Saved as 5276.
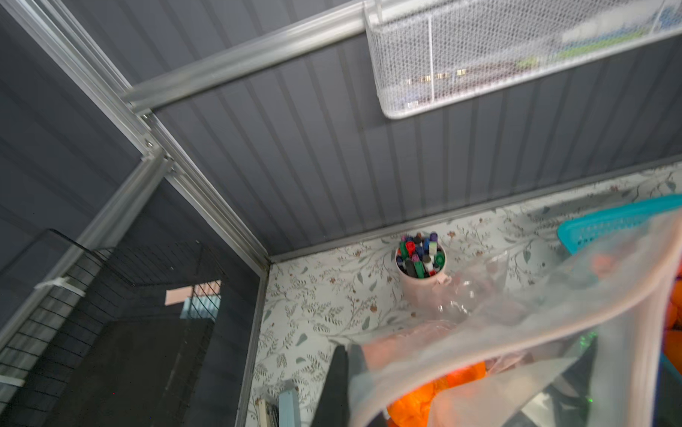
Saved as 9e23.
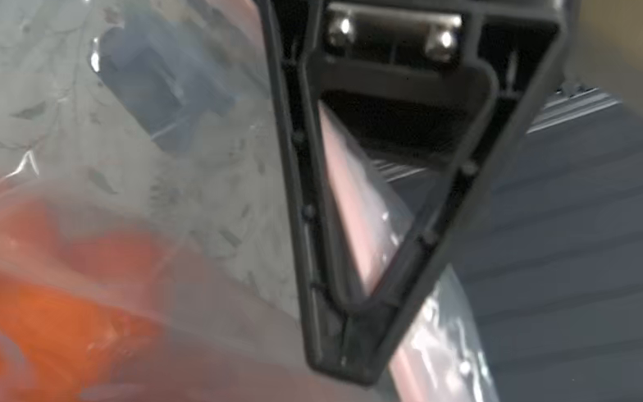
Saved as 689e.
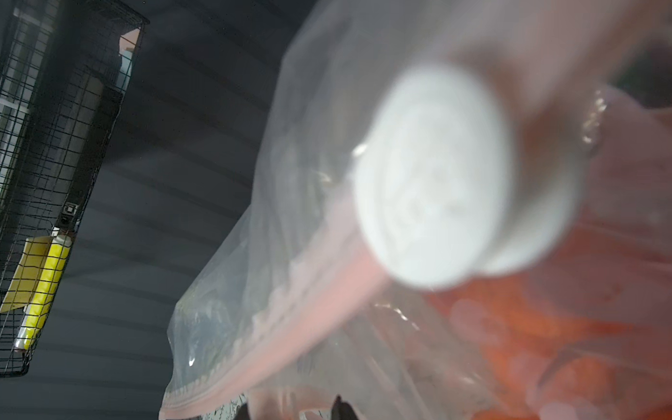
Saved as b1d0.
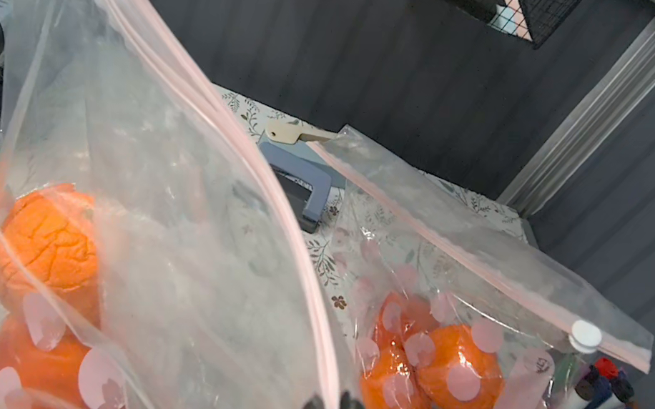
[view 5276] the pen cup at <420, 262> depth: 0.439 m
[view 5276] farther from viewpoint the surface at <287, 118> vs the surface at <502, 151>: the surface at <502, 151>
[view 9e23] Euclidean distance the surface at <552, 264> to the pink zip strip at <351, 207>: 0.640 m
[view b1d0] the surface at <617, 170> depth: 0.696 m
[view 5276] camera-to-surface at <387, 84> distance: 0.345 m
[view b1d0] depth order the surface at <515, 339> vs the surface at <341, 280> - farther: the surface at <341, 280>
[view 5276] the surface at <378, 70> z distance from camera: 0.339 m
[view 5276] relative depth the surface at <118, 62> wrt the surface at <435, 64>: 0.077 m
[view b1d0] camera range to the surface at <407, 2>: 0.651 m
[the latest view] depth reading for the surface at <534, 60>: 0.696 m
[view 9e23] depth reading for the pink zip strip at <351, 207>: 0.133 m
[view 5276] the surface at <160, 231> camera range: 0.462 m
